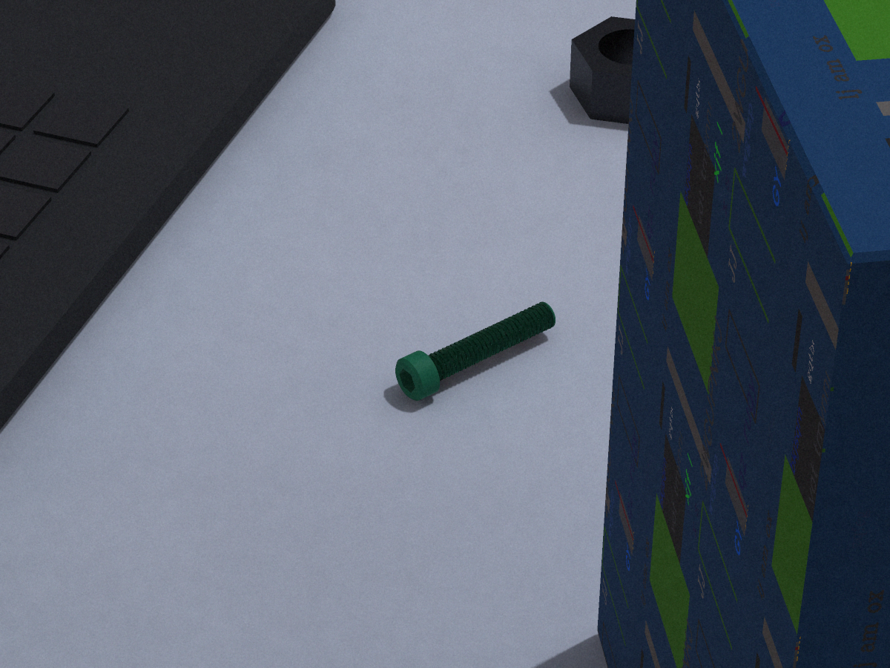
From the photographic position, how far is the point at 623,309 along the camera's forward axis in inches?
14.86

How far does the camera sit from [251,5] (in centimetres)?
58.0

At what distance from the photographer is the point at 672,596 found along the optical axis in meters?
0.359

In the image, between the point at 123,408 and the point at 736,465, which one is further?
the point at 123,408

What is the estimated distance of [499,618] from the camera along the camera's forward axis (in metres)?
0.431

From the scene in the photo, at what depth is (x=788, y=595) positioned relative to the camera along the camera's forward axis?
29.0cm

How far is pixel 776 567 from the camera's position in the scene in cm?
29.4

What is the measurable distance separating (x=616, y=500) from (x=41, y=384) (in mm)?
142

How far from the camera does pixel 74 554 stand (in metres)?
0.444

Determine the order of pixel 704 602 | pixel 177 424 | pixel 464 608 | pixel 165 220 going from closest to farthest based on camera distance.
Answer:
pixel 704 602, pixel 464 608, pixel 177 424, pixel 165 220

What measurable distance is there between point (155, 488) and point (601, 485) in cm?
8.7

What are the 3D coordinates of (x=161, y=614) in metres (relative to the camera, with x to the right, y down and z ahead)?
(-0.052, 0.051, 0.432)

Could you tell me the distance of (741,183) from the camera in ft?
0.968

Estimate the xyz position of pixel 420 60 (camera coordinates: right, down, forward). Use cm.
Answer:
(-0.6, -6.7, 58.3)

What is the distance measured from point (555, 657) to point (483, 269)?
11.7 cm

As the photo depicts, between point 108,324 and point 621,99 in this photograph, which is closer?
point 108,324

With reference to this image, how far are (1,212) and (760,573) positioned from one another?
253mm
